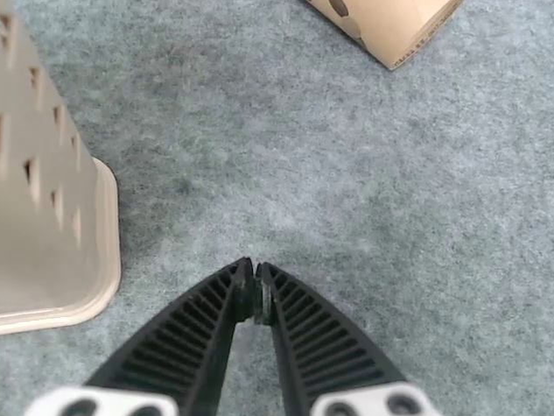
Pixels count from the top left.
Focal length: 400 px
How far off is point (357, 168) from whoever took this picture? roughly 19.8 cm
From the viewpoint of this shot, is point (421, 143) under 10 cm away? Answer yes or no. no
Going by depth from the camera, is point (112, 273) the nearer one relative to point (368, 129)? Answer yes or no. yes
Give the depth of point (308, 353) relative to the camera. roughly 9.1 cm
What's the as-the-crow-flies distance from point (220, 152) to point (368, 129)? roughly 7.8 cm
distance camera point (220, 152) roughly 19.0 cm
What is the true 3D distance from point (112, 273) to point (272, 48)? roughly 14.3 cm
